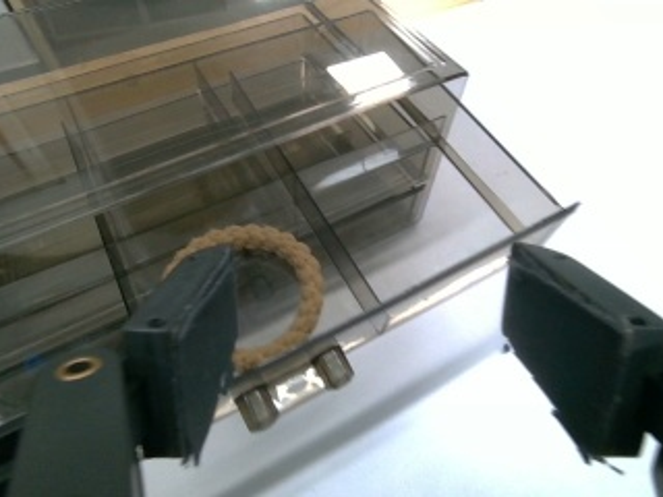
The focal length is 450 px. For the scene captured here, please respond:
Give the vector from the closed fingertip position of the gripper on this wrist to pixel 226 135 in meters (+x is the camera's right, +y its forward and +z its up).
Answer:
(-0.045, 0.047, 0.048)

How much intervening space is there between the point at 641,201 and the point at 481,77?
147 millimetres

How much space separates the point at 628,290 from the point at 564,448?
10.2 cm

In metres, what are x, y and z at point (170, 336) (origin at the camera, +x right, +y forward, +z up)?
(-0.024, 0.066, -0.013)

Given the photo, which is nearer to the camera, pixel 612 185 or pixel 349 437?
pixel 349 437

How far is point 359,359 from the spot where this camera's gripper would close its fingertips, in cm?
12.2

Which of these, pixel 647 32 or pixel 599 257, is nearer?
pixel 599 257

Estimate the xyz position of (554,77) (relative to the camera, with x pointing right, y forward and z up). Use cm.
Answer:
(17.6, 35.7, 13.5)

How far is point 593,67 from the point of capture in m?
0.367

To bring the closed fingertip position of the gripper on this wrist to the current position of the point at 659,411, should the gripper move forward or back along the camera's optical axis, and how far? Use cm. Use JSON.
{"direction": "back", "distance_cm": 4.6}

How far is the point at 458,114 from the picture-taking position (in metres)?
0.184

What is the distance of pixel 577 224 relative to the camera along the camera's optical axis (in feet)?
0.912

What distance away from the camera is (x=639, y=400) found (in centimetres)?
7.0

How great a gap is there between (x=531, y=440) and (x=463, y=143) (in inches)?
5.49

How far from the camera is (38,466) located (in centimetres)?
5.0

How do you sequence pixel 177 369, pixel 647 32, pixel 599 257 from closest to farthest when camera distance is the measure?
pixel 177 369 → pixel 599 257 → pixel 647 32

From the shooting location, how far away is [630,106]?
0.342 m

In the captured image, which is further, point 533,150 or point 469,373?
point 533,150

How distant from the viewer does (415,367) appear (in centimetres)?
22.5

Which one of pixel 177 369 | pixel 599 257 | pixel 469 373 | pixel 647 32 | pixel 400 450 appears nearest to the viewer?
pixel 177 369

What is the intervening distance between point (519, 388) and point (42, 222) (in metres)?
0.215

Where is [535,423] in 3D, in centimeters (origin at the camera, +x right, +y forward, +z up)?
(9.6, 21.3, -8.3)

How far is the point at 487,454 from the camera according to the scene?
0.205 metres

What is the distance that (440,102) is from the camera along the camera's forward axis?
0.189m

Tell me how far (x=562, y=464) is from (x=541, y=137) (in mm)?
215

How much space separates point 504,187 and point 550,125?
185mm

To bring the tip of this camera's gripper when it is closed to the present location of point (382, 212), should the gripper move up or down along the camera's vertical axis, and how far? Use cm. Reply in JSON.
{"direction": "up", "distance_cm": 2.7}
